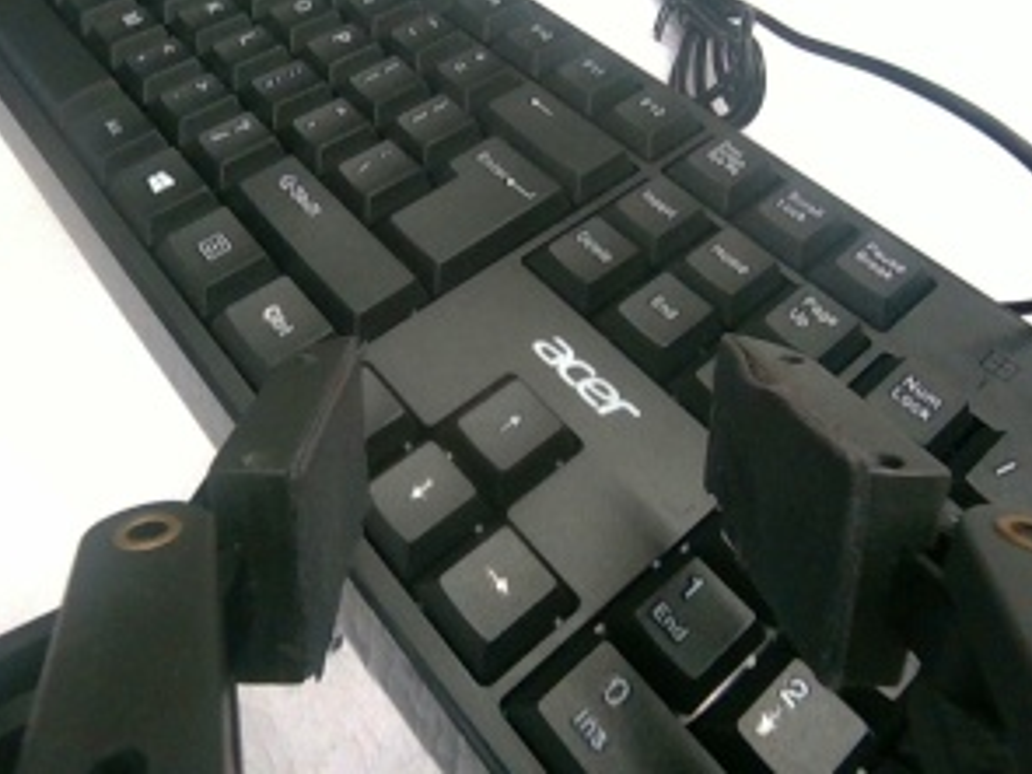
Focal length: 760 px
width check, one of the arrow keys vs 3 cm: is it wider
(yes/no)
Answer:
No
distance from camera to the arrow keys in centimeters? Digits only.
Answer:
12.1
